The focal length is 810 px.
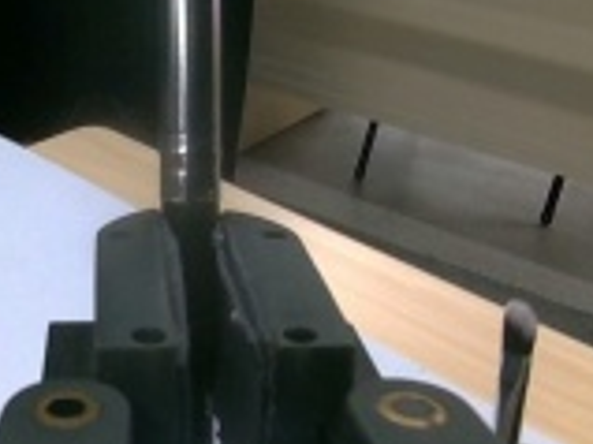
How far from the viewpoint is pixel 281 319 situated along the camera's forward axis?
0.266 feet

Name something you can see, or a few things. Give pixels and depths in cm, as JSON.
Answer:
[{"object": "makeup brush", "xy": [188, 9], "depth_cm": 10.1}]

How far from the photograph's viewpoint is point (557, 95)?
57.89 inches

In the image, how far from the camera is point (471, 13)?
4.910 feet

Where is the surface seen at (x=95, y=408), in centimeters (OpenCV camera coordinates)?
(-1.7, 1.6, 6.9)

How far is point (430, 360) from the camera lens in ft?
1.475

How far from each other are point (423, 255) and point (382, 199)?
0.770 feet

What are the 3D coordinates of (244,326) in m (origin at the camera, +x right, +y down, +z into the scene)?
(-0.005, 0.011, 0.082)

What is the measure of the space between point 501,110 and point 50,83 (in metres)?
0.831

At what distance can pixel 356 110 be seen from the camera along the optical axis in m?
1.725

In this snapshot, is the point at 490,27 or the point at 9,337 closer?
the point at 9,337

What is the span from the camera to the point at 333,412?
0.077m

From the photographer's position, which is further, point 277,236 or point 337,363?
point 277,236

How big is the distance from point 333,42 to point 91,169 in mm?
1132

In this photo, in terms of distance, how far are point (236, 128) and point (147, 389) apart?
1403 millimetres

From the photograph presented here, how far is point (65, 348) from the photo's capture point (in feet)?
0.281

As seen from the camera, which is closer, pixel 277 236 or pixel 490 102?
pixel 277 236

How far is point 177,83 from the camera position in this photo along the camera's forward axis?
105mm
